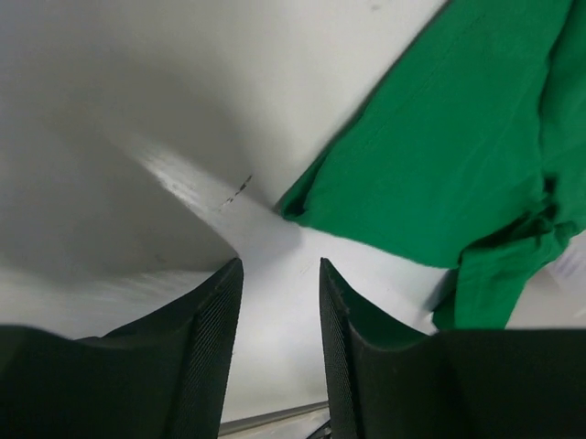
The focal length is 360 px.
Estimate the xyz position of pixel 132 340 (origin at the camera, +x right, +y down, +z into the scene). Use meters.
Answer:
(-0.029, 0.021, 0.065)

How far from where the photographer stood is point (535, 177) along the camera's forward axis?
0.26m

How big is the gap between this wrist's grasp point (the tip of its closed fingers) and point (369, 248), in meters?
0.08

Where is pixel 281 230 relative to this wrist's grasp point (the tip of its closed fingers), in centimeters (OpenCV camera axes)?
(0.1, -1.3, -0.2)

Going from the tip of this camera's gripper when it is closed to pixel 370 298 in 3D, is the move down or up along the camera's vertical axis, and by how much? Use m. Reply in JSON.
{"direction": "down", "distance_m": 0.040}

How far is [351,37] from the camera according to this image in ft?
0.34

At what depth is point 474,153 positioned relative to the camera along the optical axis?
0.19 metres

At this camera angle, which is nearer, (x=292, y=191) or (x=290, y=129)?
(x=290, y=129)

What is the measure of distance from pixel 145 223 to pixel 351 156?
0.251 feet

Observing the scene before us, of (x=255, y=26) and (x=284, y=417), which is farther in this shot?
(x=284, y=417)

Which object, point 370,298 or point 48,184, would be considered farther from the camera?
point 370,298

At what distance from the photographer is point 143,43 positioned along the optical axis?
0.246 feet

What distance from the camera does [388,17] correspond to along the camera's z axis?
0.10 m

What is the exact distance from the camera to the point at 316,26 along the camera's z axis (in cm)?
9.4

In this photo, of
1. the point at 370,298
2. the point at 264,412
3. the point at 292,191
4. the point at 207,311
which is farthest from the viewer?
the point at 264,412

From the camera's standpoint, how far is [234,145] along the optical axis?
10.6 centimetres

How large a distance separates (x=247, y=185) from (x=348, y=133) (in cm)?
4.0

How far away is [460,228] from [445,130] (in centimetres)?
13.3

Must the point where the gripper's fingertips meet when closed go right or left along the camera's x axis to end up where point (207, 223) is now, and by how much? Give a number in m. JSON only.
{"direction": "left", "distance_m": 0.023}

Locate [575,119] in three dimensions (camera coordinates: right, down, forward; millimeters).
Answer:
(169, -62, 213)

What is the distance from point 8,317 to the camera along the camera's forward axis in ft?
0.34

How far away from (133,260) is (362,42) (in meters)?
0.10

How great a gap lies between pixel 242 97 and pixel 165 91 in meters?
0.02

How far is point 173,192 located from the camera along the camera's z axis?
10.5cm

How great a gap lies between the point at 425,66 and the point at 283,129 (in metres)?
0.06

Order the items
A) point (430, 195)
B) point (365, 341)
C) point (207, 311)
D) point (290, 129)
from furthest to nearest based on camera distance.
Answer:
point (430, 195)
point (290, 129)
point (207, 311)
point (365, 341)

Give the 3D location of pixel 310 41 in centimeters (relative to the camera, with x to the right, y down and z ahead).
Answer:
(0.5, -4.9, 9.6)
